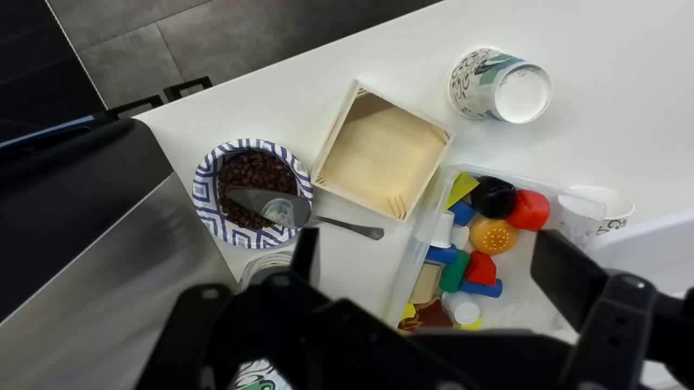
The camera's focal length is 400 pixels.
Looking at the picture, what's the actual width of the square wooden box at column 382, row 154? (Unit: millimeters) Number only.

143

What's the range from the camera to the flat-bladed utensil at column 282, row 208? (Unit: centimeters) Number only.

53.0

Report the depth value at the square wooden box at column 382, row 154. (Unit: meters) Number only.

0.532

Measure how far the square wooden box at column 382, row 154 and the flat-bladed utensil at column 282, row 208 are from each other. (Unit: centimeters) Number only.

15.2

